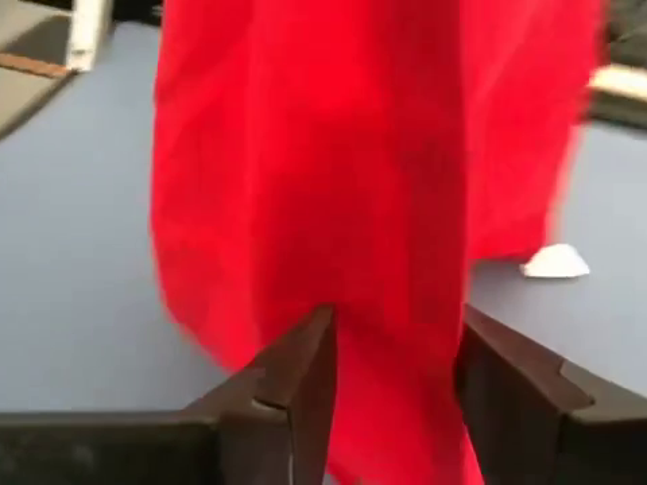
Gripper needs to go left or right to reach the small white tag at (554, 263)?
Right
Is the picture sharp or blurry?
It is rather blurry.
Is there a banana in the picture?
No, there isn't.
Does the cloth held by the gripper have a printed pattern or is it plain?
The cloth looks plain, with no printed pattern visible.
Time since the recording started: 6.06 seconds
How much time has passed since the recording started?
6.06 seconds have passed since the recording started.
